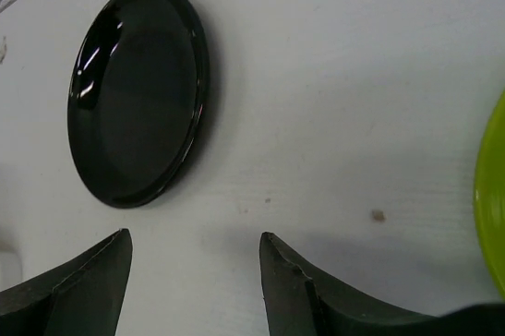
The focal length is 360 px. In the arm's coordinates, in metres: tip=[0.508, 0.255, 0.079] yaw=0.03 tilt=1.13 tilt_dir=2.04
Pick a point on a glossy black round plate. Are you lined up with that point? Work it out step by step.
Glossy black round plate: pixel (138, 85)
Where the gripper would land, going straight down: (268, 238)
Gap right in the image ≈ -0.094 m
Gap up in the image ≈ 0.103 m
Image right, in the arm's axes = (cos(yaw), sin(yaw)) = (cos(0.03), sin(0.03)) = (1.000, 0.030)
Image up, in the arm's axes = (-sin(yaw), cos(yaw)) = (-0.030, 1.000)
Move = gap right × image right + gap up × image up = -0.094 × (1.000, 0.030) + 0.103 × (-0.030, 1.000) = (-0.097, 0.100) m
Goal = tip + move = (0.508, 0.255) + (-0.097, 0.100) = (0.411, 0.355) m
Distance to move = √((-0.097)² + 0.100²) = 0.139 m
Lined up (within 0.02 m)? 0.139 ≥ 0.02, so no
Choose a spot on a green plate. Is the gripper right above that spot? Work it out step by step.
Green plate: pixel (489, 179)
Where the gripper would land, going straight down: (268, 238)
Gap right in the image ≈ 0.096 m
Gap up in the image ≈ 0.021 m
Image right, in the arm's axes = (cos(yaw), sin(yaw)) = (cos(0.03), sin(0.03)) = (1.000, 0.030)
Image up, in the arm's axes = (-sin(yaw), cos(yaw)) = (-0.030, 1.000)
Move = gap right × image right + gap up × image up = 0.096 × (1.000, 0.030) + 0.021 × (-0.030, 1.000) = (0.095, 0.024) m
Goal = tip + move = (0.508, 0.255) + (0.095, 0.024) = (0.603, 0.279) m
Distance to move = √(0.095² + 0.024²) = 0.098 m
Lined up (within 0.02 m)? 0.098 ≥ 0.02, so no
